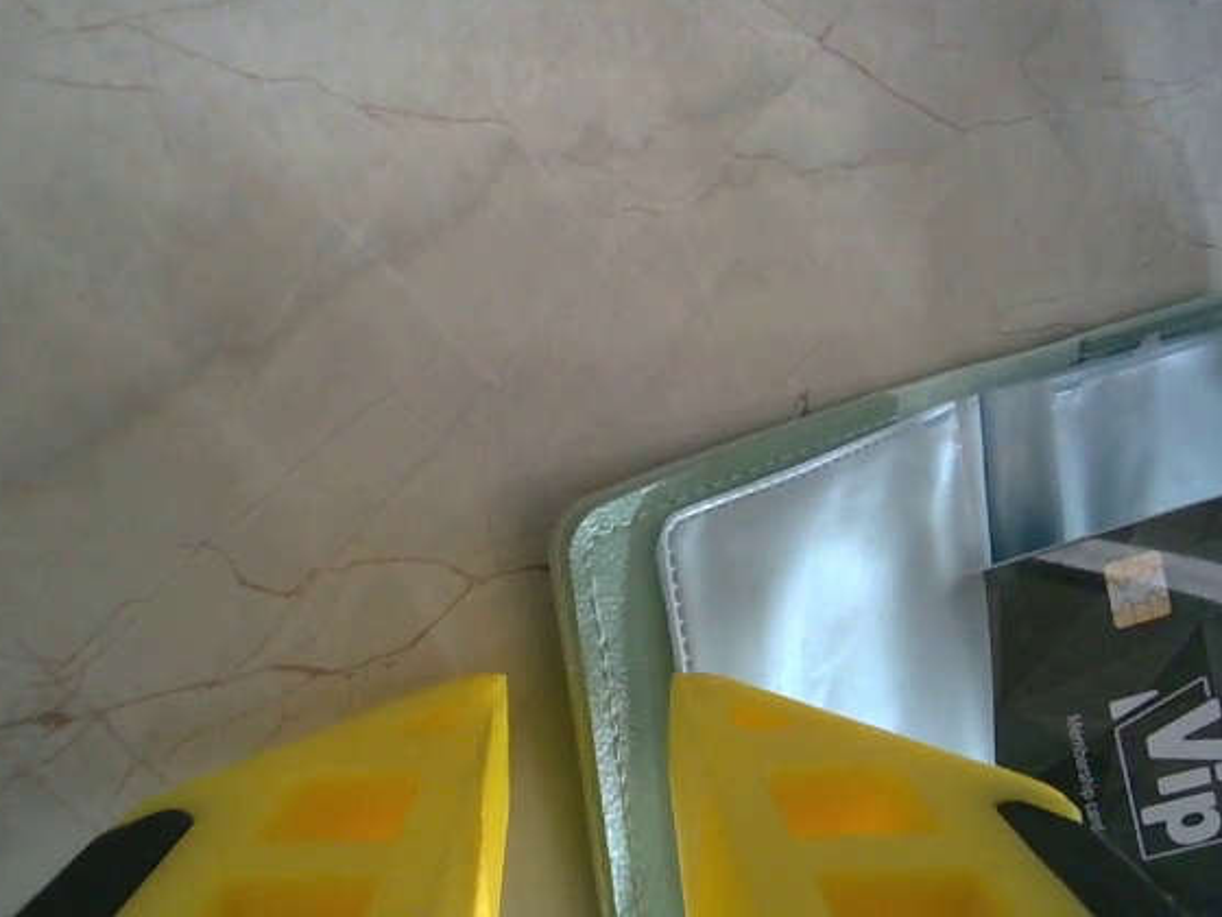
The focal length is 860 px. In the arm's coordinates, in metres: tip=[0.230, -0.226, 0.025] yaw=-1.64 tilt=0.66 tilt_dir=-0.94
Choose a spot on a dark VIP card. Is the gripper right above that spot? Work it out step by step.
Dark VIP card: at (1142, 638)
Spot straight below the gripper: (568, 704)
Offset right in the image ≈ 0.087 m
Offset up in the image ≈ -0.003 m
Image right, in the arm's axes = (cos(yaw), sin(yaw)) = (cos(-1.64), sin(-1.64)) = (-0.069, -0.998)
Image up, in the arm's axes = (-sin(yaw), cos(yaw)) = (0.998, -0.069)
Move = offset right × image right + offset up × image up = 0.087 × (-0.069, -0.998) + (-0.003) × (0.998, -0.069) = (-0.009, -0.087) m
Target = tip + move = (0.230, -0.226) + (-0.009, -0.087) = (0.221, -0.313) m
Length of the move = √((-0.009)² + (-0.087)²) = 0.087 m
Lined up (within 0.02 m)? 0.087 ≥ 0.02, so no
